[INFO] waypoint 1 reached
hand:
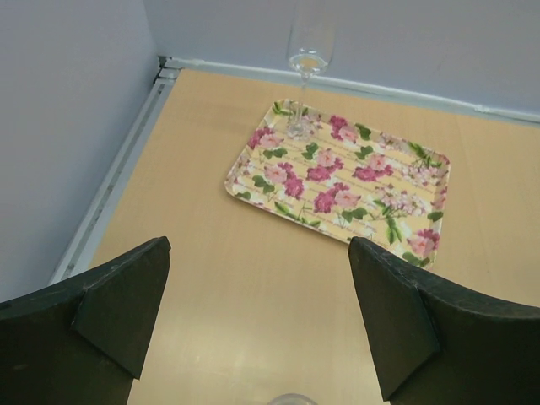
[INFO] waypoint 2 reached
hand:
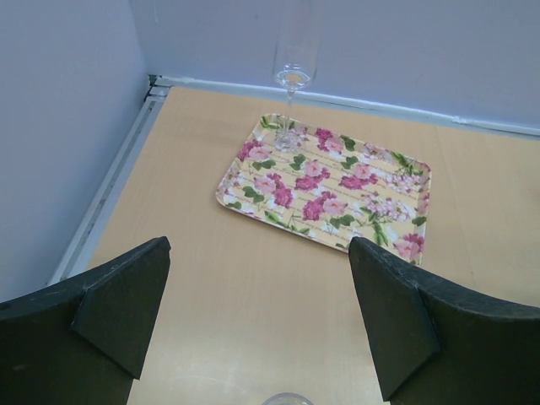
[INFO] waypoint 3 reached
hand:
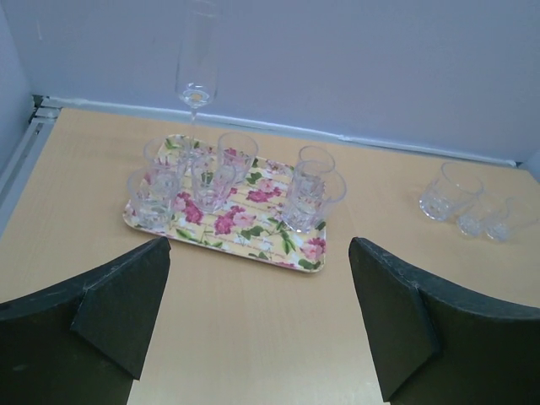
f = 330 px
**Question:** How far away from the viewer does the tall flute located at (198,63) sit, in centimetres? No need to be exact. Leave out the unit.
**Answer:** 43

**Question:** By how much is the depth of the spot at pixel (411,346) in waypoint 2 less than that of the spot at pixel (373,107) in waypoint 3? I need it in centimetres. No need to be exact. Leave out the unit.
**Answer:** 62

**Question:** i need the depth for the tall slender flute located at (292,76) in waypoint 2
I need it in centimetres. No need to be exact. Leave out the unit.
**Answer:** 43

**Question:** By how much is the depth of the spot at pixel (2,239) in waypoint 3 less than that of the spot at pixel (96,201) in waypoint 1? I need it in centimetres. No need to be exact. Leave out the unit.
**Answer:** 7

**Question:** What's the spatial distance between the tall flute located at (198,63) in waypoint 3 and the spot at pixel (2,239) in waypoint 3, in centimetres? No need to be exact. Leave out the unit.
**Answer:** 33

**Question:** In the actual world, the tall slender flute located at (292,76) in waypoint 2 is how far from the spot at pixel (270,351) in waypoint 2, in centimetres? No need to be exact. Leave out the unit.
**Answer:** 34

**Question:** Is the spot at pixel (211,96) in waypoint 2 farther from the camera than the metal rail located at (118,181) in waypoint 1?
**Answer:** yes

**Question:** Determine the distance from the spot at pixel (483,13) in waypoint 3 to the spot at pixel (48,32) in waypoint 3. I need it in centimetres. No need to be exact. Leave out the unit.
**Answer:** 73

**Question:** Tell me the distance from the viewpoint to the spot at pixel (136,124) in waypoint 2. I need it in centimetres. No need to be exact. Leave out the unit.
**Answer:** 58

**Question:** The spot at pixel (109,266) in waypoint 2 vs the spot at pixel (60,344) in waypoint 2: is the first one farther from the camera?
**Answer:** yes

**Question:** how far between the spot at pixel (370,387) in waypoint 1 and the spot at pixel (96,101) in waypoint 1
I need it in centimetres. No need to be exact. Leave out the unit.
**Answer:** 51

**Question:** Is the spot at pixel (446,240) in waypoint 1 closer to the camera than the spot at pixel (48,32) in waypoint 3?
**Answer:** yes

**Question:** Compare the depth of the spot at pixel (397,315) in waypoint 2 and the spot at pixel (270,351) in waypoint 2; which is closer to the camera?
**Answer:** spot at pixel (397,315) in waypoint 2

